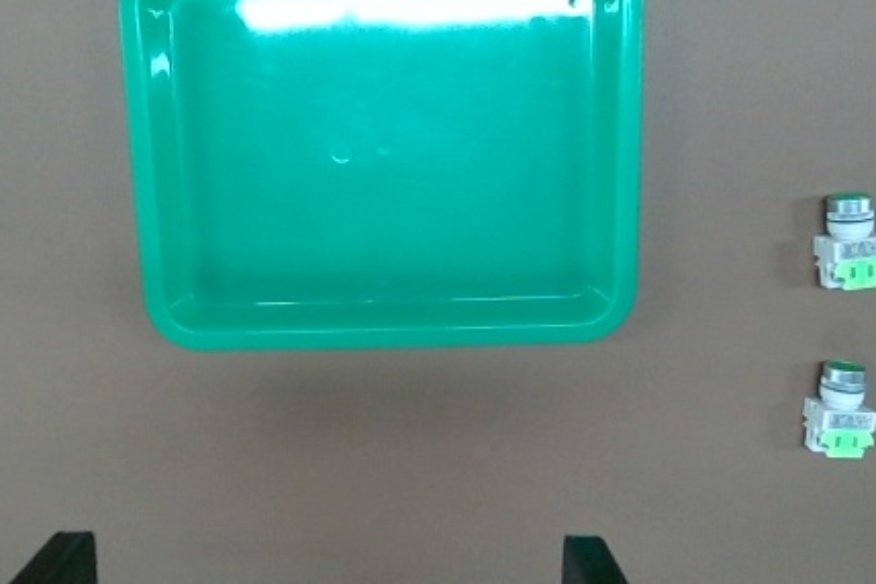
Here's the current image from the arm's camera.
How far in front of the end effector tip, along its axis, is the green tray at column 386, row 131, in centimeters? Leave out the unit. 38.6
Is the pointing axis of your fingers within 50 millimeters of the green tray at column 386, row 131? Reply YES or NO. NO.
